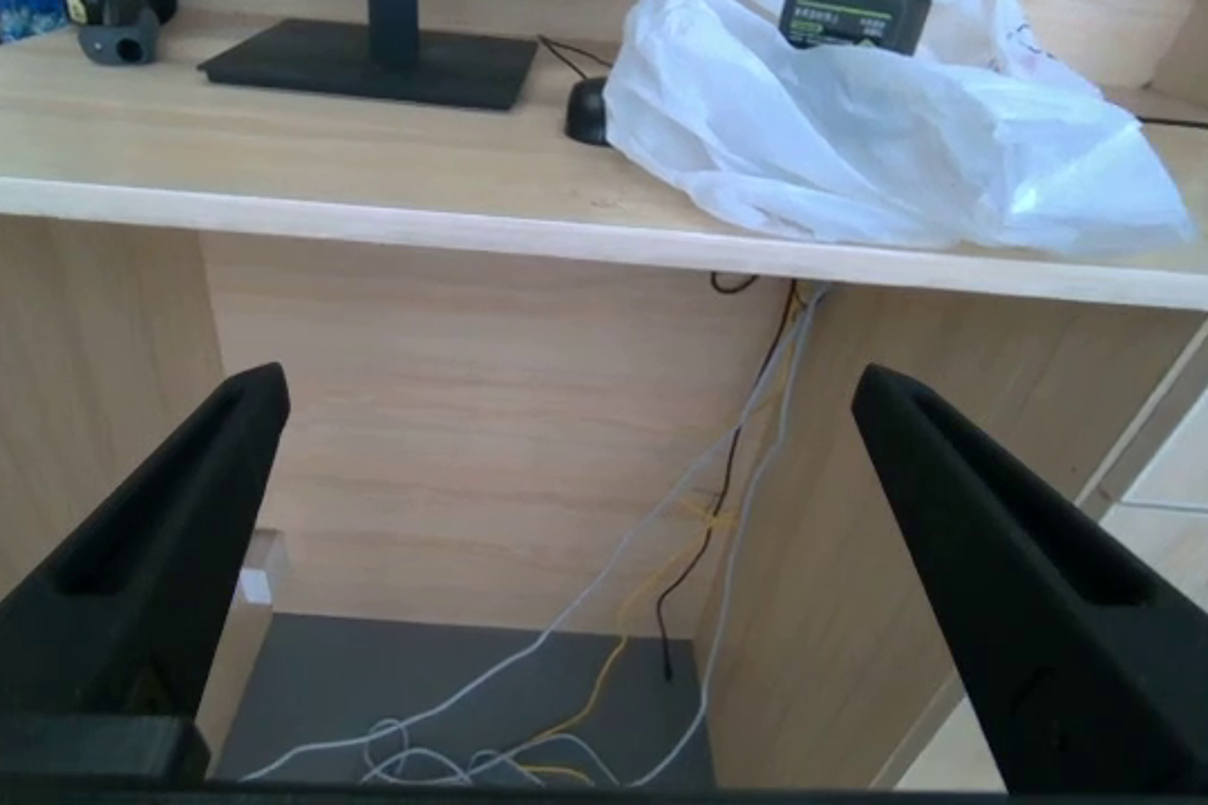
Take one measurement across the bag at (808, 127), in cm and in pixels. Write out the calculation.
True size ≈ 23.2 cm
Edge pixels: (609, 127), (1137, 127)
Apparent size = 1137 − 609 = 528 px
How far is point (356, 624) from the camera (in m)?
1.203
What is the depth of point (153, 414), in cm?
78.0
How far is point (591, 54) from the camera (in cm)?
62.3
